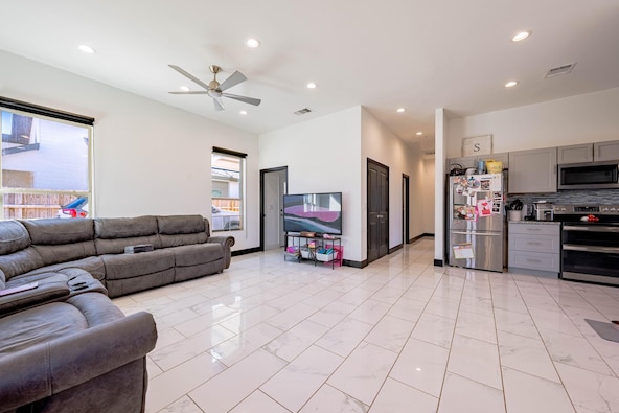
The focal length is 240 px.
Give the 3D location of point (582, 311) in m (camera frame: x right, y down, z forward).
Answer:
(2.89, 1.11, 2.66)

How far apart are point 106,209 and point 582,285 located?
23.2ft

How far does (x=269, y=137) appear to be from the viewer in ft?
19.5

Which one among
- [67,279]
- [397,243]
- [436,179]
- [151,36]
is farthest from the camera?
[397,243]

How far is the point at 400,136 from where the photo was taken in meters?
6.49

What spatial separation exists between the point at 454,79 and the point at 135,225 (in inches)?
206

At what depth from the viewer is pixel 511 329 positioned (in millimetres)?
2261

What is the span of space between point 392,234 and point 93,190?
19.8 ft

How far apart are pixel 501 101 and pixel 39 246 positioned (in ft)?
23.2

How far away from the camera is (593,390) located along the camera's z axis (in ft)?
5.04

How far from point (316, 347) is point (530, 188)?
4.54 metres

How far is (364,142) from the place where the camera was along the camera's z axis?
4.62m

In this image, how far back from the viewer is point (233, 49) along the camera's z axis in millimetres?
2864

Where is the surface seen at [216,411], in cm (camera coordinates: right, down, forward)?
(-52, 115, 132)

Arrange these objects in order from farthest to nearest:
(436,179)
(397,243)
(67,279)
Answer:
1. (397,243)
2. (436,179)
3. (67,279)

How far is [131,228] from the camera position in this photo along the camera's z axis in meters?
3.63

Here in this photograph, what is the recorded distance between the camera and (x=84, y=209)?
3.56 metres

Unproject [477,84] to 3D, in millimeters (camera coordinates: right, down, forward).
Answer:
(2477, -1808, 3736)

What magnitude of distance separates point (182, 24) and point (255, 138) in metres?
3.62

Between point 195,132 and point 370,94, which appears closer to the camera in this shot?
point 370,94

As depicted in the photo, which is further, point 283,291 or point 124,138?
point 124,138

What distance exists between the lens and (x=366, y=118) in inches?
186
